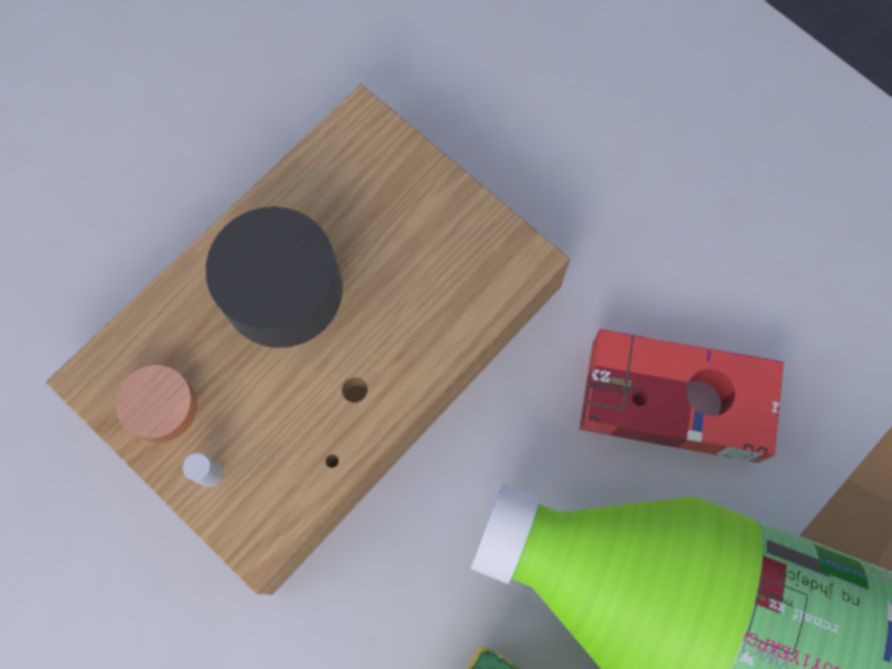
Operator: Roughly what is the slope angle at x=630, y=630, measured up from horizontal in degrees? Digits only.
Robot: 42
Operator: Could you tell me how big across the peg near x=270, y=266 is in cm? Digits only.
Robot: 4.3
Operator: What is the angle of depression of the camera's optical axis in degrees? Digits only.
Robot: 74
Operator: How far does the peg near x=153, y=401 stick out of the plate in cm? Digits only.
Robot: 0.9
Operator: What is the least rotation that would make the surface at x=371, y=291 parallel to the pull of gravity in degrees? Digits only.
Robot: 90
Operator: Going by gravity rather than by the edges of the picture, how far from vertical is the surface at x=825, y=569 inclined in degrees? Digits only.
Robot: 46
